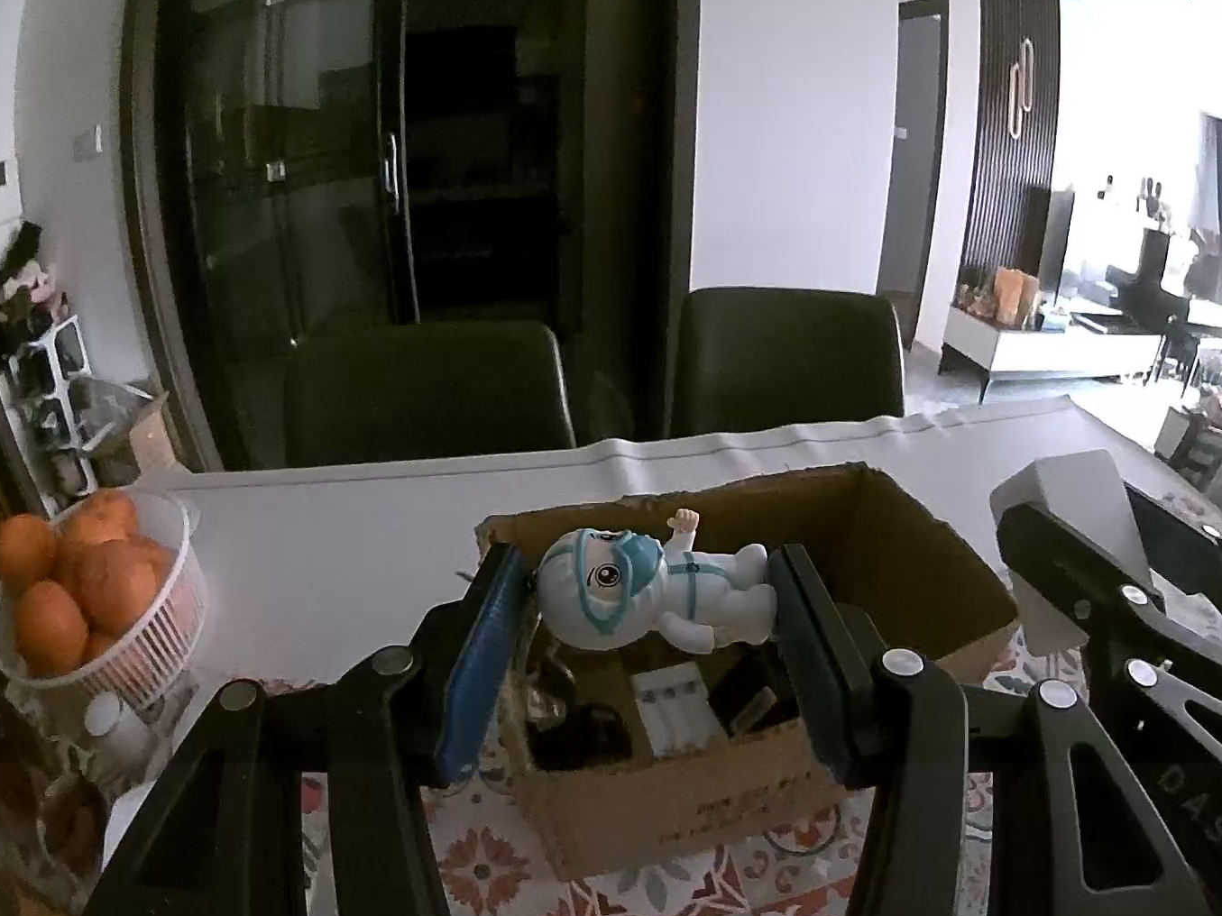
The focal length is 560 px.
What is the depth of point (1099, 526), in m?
0.11
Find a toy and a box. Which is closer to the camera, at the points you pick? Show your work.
Toy: at (604, 586), depth ≈ 10.1 cm
Box: at (879, 550), depth ≈ 31.7 cm
Comparison: 10.1 < 31.7
Closer: toy
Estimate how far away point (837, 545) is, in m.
0.34
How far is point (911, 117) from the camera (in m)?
2.67
